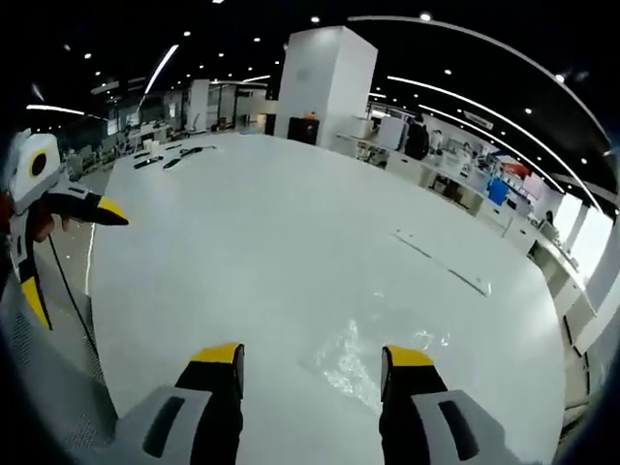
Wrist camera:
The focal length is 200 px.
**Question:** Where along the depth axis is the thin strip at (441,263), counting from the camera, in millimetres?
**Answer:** 400 millimetres

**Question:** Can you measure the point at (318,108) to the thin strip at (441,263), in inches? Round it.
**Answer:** 101 inches

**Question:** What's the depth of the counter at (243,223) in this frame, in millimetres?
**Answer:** 400 millimetres

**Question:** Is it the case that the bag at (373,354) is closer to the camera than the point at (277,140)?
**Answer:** yes

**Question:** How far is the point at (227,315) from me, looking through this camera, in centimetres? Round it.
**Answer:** 23 centimetres

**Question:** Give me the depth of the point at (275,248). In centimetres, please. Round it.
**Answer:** 35 centimetres

